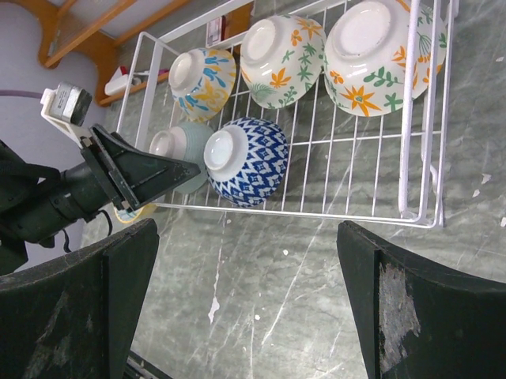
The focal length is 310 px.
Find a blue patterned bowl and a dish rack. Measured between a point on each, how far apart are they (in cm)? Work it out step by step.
Blue patterned bowl: at (202, 73), depth ≈ 43.2 cm
Dish rack: at (403, 200), depth ≈ 19.1 cm
Difference across the image ≈ 23.7 cm
Depth difference = 43.2 − 19.1 = 24.1 cm
Distance = √(difference across the image² + depth difference²) = √(23.7² + 24.1²) = 33.8 cm
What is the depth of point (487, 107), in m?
0.289
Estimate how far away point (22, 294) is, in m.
0.061
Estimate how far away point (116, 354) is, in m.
0.103
